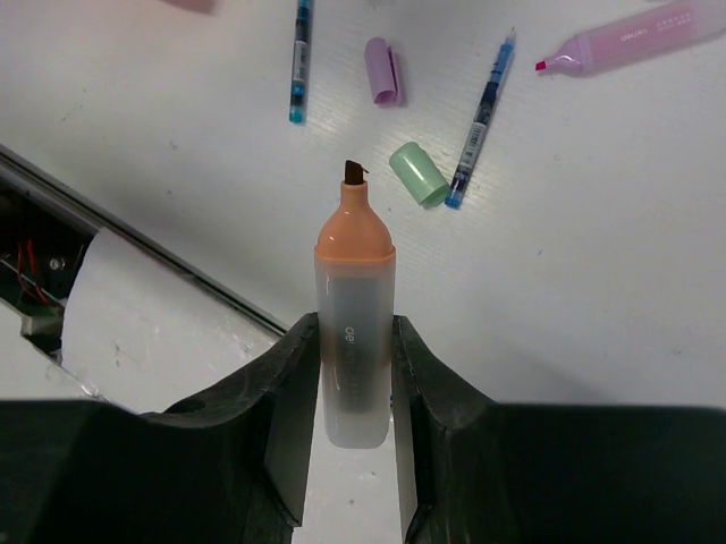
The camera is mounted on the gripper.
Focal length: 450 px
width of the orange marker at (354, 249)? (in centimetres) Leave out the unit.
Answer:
2.2
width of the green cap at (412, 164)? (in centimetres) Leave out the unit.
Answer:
2.4
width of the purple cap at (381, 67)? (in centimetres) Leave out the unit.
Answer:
2.0
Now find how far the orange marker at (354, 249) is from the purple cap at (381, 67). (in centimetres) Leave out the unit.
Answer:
22.4
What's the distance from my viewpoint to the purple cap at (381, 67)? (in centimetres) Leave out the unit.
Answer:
30.4
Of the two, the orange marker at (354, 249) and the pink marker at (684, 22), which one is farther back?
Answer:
pink marker
